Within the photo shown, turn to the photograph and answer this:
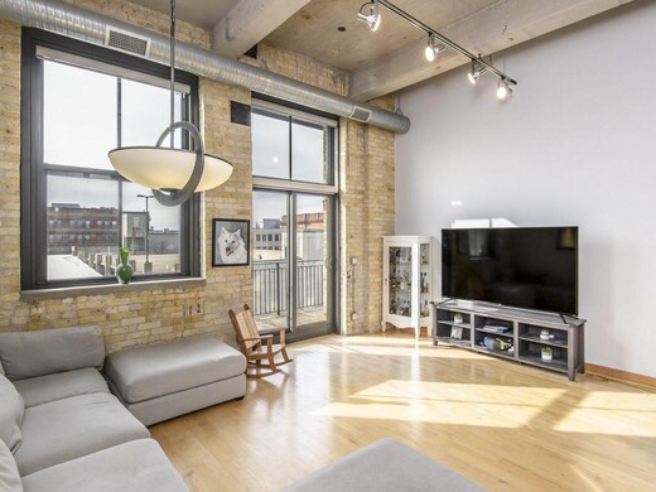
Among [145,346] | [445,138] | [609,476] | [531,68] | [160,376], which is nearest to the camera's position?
[609,476]

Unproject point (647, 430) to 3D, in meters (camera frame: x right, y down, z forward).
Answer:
(2.48, 1.43, 2.84)

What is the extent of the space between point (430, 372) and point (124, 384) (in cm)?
297

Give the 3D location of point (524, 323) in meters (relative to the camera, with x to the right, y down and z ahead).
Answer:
(2.29, 0.90, 4.31)

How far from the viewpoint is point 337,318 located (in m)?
5.90

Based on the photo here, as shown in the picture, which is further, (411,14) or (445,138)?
(445,138)

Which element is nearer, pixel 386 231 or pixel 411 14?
pixel 411 14

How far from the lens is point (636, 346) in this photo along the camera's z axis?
3747 millimetres

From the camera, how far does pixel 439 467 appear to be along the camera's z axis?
5.53 ft

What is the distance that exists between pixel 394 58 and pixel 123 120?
3.41m

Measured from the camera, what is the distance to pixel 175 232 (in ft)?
14.4

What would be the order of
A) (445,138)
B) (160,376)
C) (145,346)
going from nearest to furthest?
(160,376) → (145,346) → (445,138)

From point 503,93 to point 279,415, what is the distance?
4.21m

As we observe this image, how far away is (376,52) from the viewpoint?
5055mm

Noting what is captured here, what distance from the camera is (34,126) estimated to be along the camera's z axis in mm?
3515

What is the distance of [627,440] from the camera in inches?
107

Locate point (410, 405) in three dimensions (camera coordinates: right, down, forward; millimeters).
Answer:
(748, 1433, 3391)

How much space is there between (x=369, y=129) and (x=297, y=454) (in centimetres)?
468

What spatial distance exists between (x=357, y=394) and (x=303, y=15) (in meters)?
4.06

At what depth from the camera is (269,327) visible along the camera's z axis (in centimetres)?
535

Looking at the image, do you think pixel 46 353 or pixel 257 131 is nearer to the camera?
pixel 46 353

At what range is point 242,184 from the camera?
15.3 ft

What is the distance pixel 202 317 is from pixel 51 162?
2.09 m
